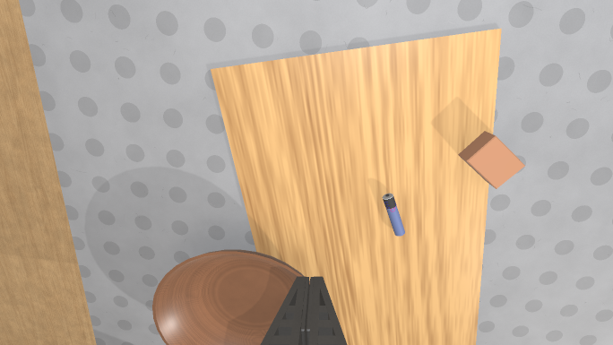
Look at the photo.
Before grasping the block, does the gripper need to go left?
No.
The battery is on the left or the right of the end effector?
right
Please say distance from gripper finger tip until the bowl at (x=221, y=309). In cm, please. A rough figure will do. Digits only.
24
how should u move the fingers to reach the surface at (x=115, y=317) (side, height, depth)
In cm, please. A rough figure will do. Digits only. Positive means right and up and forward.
-26, -19, 14
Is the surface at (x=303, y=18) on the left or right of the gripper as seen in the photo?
left
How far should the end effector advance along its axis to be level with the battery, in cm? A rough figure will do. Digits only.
11
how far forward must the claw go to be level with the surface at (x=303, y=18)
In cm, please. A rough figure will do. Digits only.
13
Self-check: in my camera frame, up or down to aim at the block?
up
